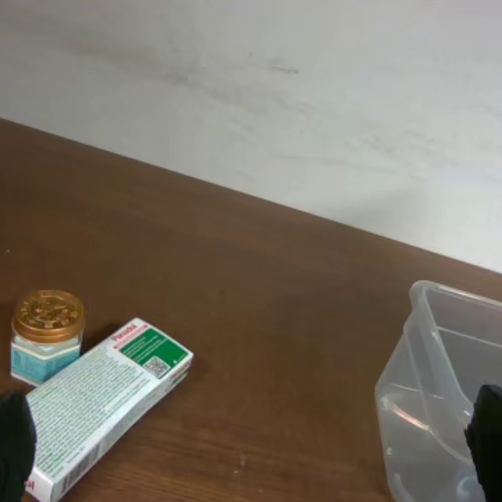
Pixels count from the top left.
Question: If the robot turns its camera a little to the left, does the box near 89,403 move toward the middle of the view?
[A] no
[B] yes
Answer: B

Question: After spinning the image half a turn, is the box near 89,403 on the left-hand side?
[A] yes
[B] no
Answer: B

